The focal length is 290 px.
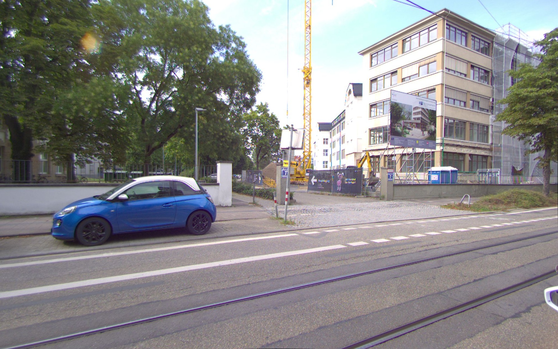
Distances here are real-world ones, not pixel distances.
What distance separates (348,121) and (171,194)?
58233 millimetres

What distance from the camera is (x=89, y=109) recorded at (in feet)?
48.2

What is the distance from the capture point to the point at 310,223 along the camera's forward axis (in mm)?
9028

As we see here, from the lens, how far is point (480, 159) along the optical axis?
41022mm

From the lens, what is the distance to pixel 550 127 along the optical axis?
67.2 feet

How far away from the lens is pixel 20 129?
17.9 m

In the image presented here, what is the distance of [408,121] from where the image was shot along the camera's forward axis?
19639mm

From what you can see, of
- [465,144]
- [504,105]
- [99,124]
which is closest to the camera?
[99,124]

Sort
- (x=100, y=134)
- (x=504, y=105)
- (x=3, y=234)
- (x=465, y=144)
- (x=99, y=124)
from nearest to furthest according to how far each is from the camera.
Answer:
(x=3, y=234) → (x=99, y=124) → (x=100, y=134) → (x=504, y=105) → (x=465, y=144)

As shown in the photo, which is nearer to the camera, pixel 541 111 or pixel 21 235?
pixel 21 235

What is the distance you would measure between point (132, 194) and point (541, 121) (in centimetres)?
2269

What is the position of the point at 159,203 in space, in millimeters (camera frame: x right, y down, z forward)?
(-2936, 620, 6884)

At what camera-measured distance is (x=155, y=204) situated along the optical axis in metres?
6.85

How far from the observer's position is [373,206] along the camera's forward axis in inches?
548

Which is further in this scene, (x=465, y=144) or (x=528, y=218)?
(x=465, y=144)

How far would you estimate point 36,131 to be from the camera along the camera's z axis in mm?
17741

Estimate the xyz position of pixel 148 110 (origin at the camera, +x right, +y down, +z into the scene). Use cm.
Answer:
(-807, -387, 1736)

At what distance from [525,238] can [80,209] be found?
1033 centimetres

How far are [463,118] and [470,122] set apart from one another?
11.0 ft

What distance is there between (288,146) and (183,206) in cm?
388

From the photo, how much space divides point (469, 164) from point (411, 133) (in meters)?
26.2

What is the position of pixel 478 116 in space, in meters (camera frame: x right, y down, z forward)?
(27.73, -8.12, 40.17)

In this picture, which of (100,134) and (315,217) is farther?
(100,134)
